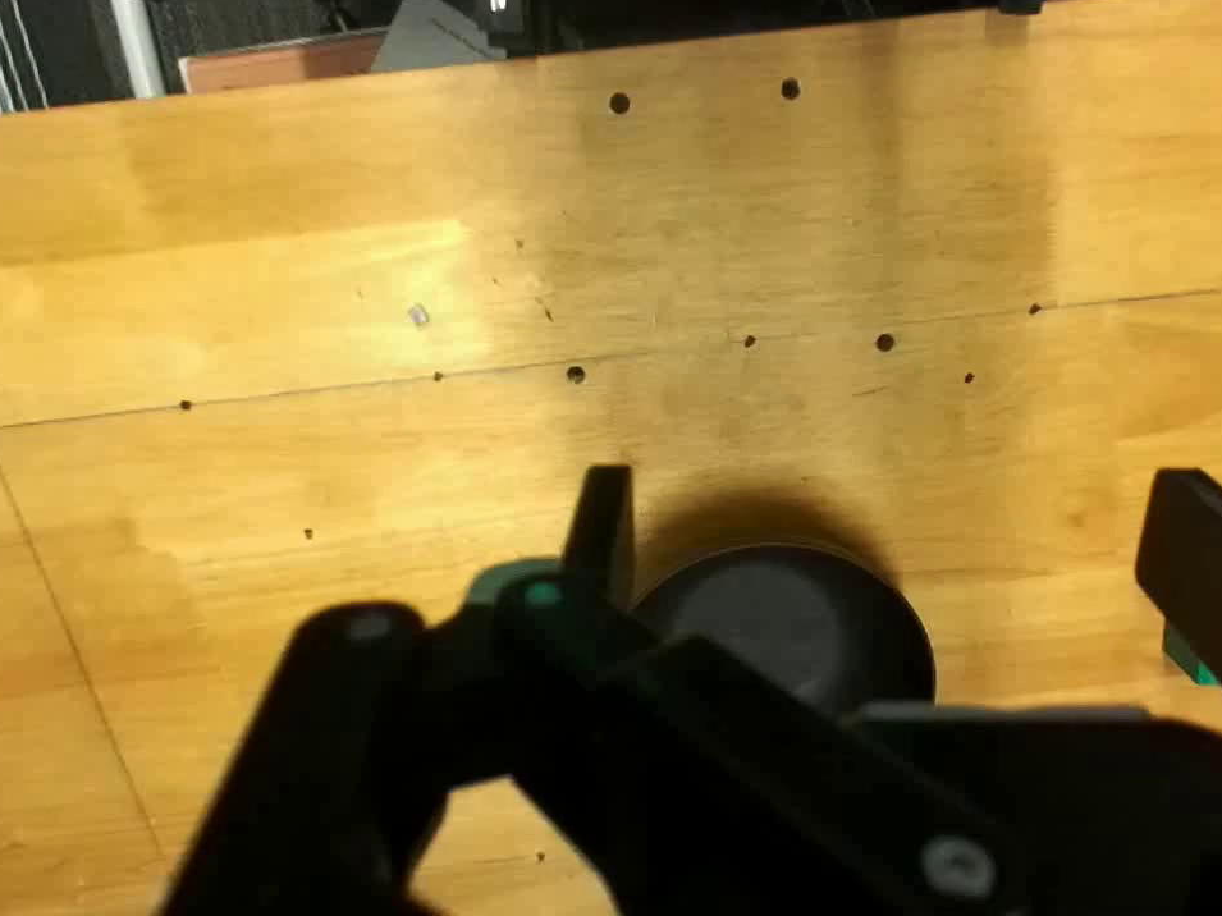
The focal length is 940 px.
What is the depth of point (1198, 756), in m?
0.090
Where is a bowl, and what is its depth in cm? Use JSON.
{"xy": [796, 614], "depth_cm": 53.4}
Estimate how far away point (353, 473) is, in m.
0.502
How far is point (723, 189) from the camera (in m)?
0.470
